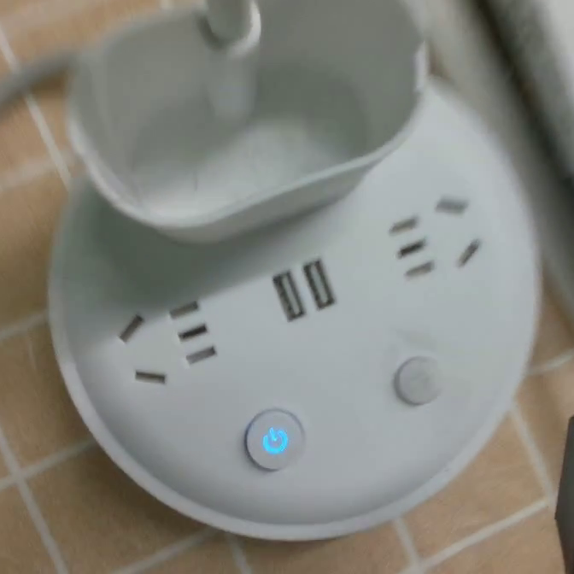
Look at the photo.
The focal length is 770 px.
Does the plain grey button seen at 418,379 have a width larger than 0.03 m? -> nope
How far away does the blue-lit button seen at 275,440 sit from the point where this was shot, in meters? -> 0.210 m
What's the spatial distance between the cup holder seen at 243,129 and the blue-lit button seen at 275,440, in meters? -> 0.084 m
